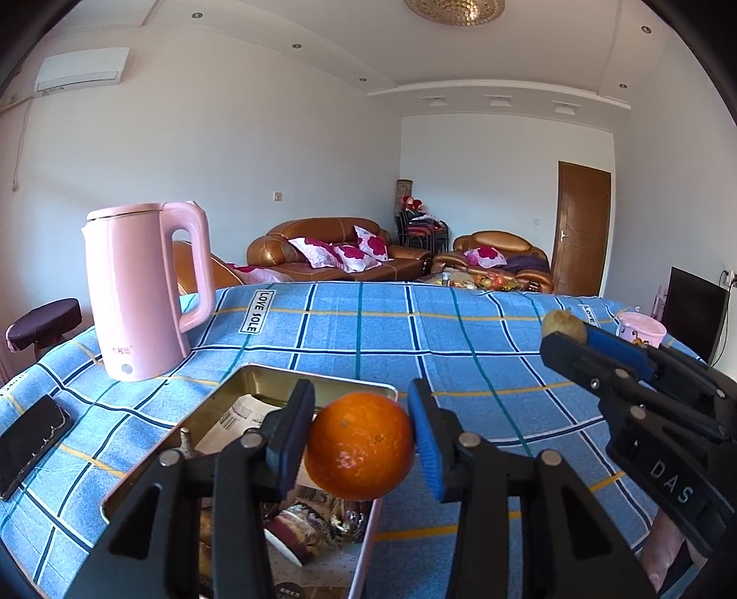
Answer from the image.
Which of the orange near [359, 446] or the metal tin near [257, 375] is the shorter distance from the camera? the orange
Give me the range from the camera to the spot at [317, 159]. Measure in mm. About 2839 millimeters from the camera.
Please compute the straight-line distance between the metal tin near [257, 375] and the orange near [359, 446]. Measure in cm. That's roughly 19.3 centimeters.
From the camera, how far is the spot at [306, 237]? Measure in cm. Estimated at 237.2 centimeters.
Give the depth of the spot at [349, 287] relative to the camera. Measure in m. Roughly 0.461 meters.
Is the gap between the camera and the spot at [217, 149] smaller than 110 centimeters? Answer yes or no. No
